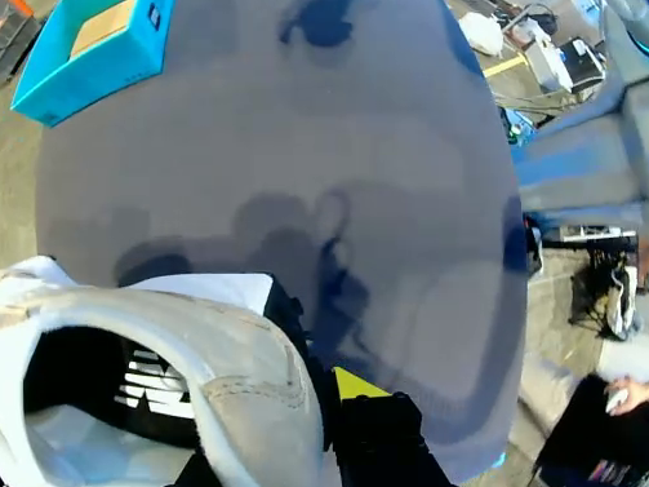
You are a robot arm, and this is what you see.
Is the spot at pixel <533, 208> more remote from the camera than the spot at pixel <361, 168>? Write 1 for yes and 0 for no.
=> 1
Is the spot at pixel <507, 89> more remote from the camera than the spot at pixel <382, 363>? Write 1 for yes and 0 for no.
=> 1
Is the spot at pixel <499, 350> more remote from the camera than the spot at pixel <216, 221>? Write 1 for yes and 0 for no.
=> 1
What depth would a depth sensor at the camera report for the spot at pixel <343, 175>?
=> Relative to the camera, the spot at pixel <343, 175> sits at a depth of 39.5 centimetres.
